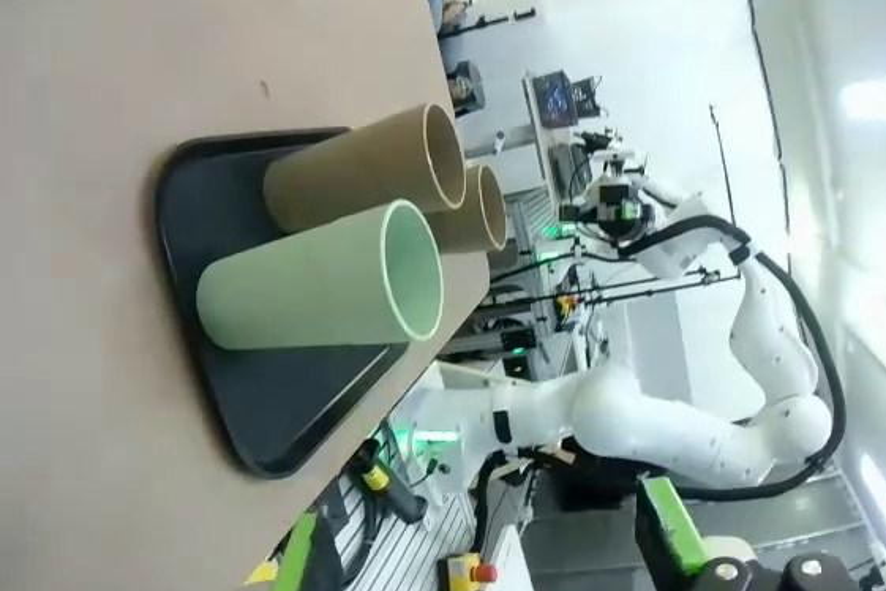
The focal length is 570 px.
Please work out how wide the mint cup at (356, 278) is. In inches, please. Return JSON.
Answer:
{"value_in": 2.8}
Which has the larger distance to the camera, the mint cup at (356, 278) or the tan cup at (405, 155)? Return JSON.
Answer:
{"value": "tan cup"}
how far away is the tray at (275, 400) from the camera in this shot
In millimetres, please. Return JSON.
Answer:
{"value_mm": 428}
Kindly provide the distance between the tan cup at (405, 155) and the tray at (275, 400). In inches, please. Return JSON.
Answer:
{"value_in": 8.5}
